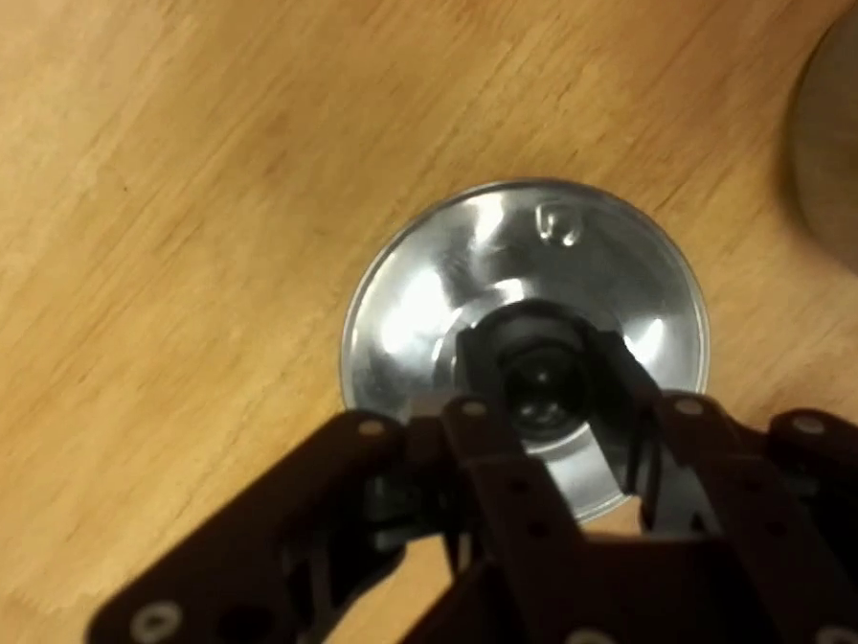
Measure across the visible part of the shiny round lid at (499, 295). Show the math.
Real span: about 8.8 cm
Edges: (350, 309), (693, 277)
Span in pixels = sqrt((693 - 350)^2 + (309 - 277)^2) = 344 px
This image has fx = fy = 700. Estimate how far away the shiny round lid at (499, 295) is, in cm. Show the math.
Distance = focal length * real span / span in pixels = 700 * 8.8 / 344 = 17.9 cm
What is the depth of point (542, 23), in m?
0.215
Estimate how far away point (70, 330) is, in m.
0.230
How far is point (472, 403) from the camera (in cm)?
12.8
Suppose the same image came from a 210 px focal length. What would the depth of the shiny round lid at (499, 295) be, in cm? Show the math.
Distance = focal length * real span / span in pixels = 210 * 8.8 / 344 = 5.4 cm
